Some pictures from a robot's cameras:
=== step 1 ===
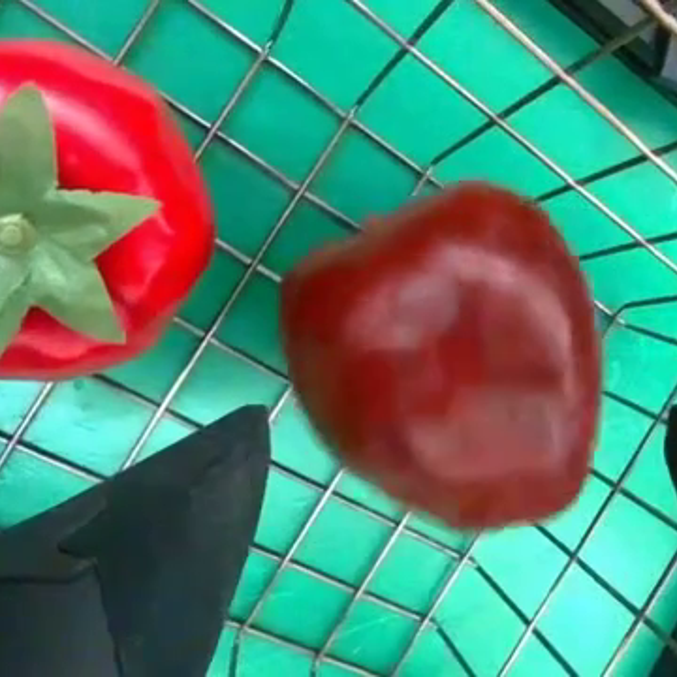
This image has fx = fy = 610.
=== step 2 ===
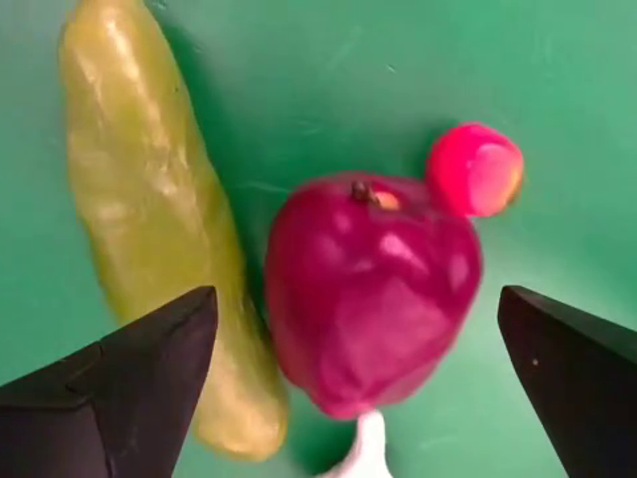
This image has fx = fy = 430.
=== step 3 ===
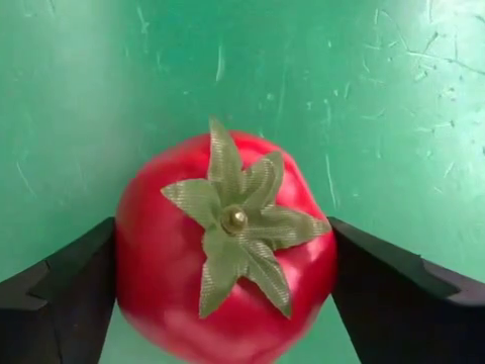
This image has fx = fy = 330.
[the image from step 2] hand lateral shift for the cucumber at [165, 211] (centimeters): left by 5.9
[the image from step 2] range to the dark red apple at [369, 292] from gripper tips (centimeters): 0.7
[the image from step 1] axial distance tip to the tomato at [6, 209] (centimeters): 0.7
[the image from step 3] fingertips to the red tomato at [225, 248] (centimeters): 3.5
